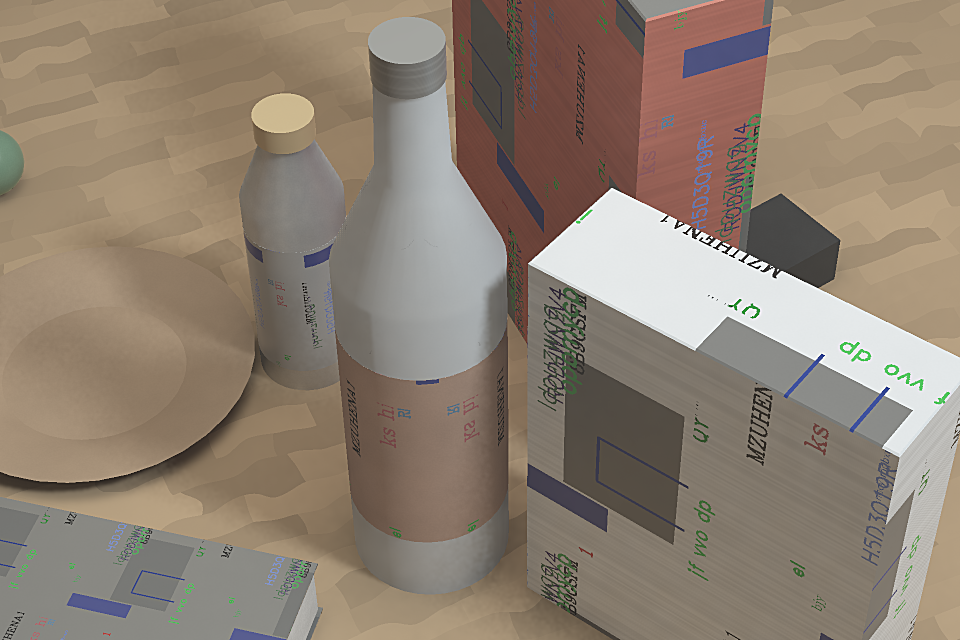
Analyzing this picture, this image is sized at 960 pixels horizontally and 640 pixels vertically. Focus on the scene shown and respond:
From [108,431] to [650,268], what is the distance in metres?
0.353

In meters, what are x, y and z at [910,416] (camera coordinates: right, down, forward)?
(0.160, 0.036, 0.732)

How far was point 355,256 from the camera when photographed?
815 mm

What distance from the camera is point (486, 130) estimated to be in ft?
3.338

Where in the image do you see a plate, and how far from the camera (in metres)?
[114,361], 1.052 metres

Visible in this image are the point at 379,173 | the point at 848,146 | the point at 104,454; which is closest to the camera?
the point at 379,173

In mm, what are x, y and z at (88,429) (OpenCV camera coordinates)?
(-202, 57, 1018)

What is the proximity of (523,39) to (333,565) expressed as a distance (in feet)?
0.884

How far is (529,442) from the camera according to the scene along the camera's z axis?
871 mm

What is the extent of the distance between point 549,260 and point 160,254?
0.365m

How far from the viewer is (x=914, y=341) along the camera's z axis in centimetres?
76.0

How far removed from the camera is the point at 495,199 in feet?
3.405

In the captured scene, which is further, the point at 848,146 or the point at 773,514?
the point at 848,146

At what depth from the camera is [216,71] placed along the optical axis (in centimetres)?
123.4

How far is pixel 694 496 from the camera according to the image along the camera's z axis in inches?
32.09

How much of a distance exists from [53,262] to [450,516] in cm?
31.6

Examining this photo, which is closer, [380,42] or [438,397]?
[380,42]

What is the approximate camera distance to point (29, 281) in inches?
42.69
